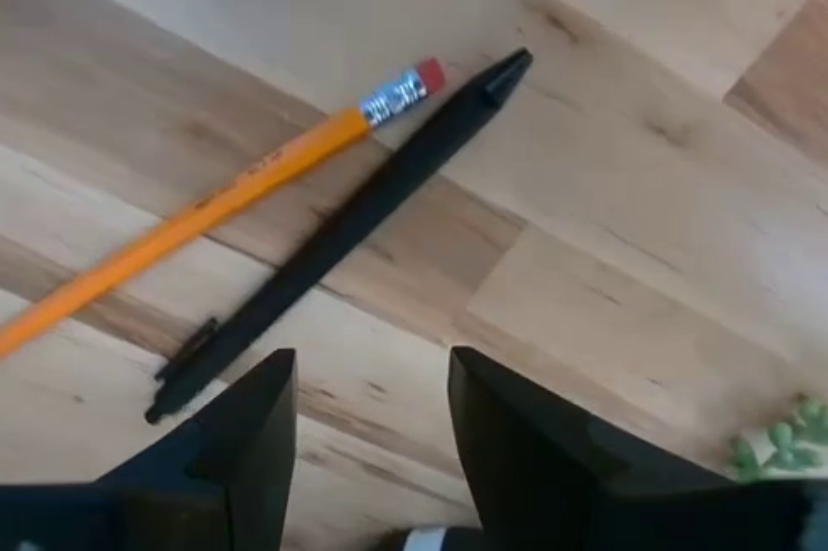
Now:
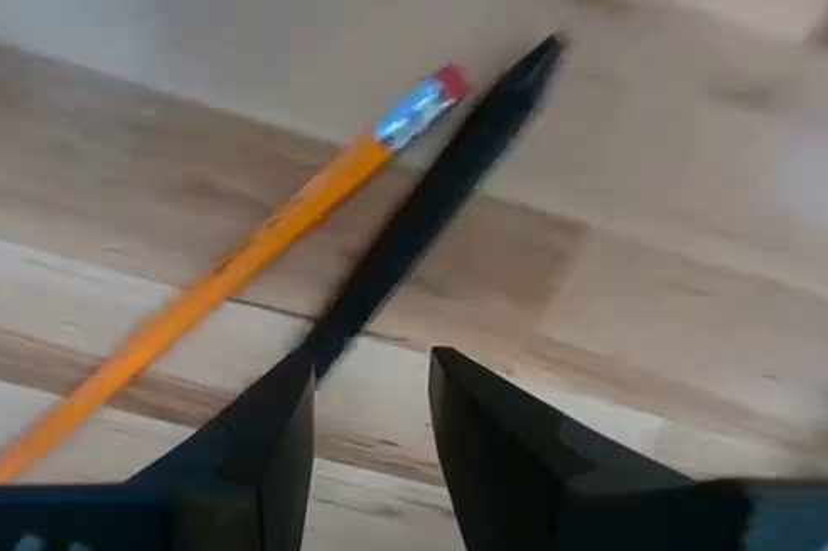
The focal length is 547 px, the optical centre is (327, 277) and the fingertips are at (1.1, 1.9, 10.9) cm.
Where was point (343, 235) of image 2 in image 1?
[313, 192]
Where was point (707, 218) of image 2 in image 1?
[627, 234]
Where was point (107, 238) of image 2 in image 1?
[102, 160]
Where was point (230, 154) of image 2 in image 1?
[227, 102]
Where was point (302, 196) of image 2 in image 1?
[284, 151]
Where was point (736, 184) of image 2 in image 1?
[653, 210]
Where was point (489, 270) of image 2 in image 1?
[436, 247]
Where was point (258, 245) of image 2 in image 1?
[238, 189]
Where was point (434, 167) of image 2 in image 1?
[403, 147]
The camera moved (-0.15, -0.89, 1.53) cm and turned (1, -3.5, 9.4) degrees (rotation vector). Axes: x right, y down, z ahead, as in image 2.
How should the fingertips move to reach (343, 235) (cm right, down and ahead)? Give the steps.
Match in image 1: (313, 192)
Lens distortion: small
Without the rotation = (313, 192) rotated by (-1, 3.5, -9.4) degrees = (333, 202)
Disparity in y = 202 - 235 = -33 px
Pixels from centre = 202 - 277 = -75 px
Depth = (focal length · move down - pixels from centre · move ahead) / disparity = (547 · (-0.89) - (-75) · 1.53) / (-33) = (-486.83 - (-114.75)) / (-33) = -372.08 / (-33) = 11.3 cm
Right of the camera = (x - centre x) · depth / focal length = (343 - 327) · 11.3 / 547 = 0.3 cm
Down from the camera = (y - centre y) · depth / focal length = (235 - 277) · 11.3 / 547 = -0.9 cm
Offset = (right, down, depth) - fingertips = (0.3, -0.9, 11.3) - (1.1, 1.9, 10.9) = (-0.8, -2.8, 0.4) cm
Would closing now pinch that exact spot? no
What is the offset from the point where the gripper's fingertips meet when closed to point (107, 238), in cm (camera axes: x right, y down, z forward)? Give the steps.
Match in image 1: (102, 160)
Lens distortion: small
Without the rotation = (102, 160) rotated by (-1, 3.5, -9.4) degrees = (126, 207)
Disparity in y = 207 - 238 = -31 px
Pixels from centre = 207 - 277 = -70 px
Depth = (focal length · move down - pixels from centre · move ahead) / disparity = (547 · (-0.89) - (-70) · 1.53) / (-31) = (-486.83 - (-107.1)) / (-31) = -379.73 / (-31) = 12.2 cm
Right of the camera = (x - centre x) · depth / focal length = (107 - 327) · 12.2 / 547 = -4.9 cm
Down from the camera = (y - centre y) · depth / focal length = (238 - 277) · 12.2 / 547 = -0.9 cm
Offset = (right, down, depth) - fingertips = (-4.9, -0.9, 12.2) - (1.1, 1.9, 10.9) = (-6.0, -2.8, 1.3) cm
Would closing now pinch that exact spot? no
